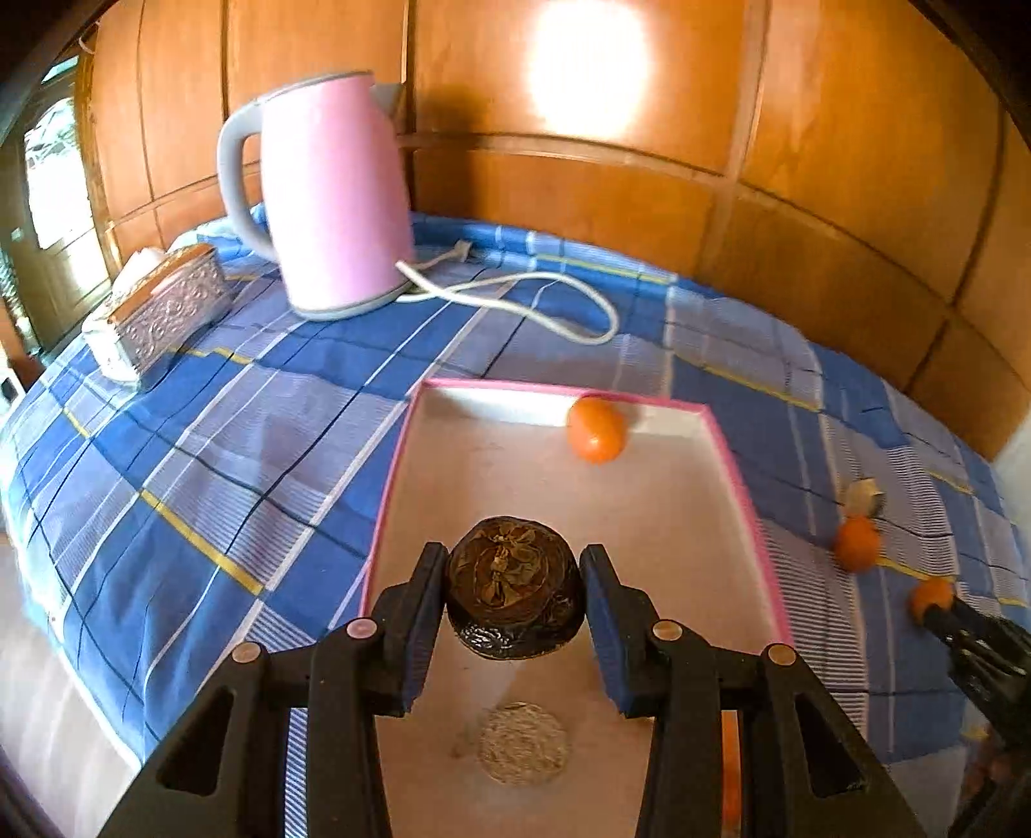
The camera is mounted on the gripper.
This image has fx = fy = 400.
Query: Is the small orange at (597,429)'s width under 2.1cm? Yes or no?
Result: no
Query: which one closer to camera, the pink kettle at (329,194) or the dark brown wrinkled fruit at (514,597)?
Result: the dark brown wrinkled fruit
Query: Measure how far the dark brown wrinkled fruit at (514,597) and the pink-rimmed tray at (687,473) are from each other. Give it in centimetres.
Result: 18cm
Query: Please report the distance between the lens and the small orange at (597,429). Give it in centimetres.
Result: 22cm
